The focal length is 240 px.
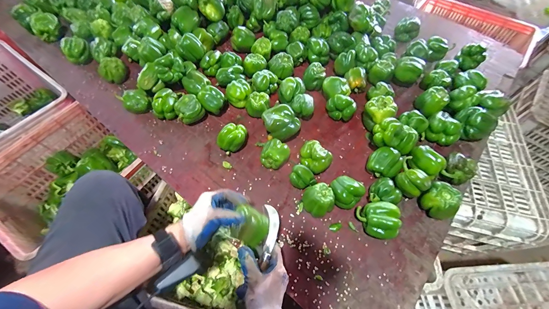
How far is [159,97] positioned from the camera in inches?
25.99

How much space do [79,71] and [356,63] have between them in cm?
90.4

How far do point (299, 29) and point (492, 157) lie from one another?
71.8 cm

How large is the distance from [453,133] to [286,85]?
0.48 metres

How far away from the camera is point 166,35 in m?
0.77

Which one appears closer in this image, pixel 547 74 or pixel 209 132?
pixel 209 132

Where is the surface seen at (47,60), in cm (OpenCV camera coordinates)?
(-74.7, -31.0, 77.4)

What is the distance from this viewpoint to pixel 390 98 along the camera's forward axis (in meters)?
0.65

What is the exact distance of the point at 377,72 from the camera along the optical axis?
75.0cm

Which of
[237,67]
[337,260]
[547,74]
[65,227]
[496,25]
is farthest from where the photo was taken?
[496,25]

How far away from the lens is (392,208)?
1.771 feet

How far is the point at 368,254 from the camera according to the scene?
1.804 ft

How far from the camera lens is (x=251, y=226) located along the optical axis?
0.45 metres

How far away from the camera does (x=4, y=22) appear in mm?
886

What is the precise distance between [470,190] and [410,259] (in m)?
0.28

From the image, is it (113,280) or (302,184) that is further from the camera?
(302,184)

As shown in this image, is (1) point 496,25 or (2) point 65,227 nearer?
(2) point 65,227

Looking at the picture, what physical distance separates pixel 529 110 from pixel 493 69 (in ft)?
0.71

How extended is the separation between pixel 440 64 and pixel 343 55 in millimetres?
316

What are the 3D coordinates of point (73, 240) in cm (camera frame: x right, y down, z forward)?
(-36.2, 15.4, 42.3)

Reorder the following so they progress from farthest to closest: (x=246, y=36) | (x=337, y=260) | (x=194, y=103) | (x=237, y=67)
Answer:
(x=246, y=36) → (x=237, y=67) → (x=194, y=103) → (x=337, y=260)

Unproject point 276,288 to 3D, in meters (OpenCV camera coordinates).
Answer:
(0.003, 0.231, 0.407)

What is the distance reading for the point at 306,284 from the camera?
51.1 centimetres
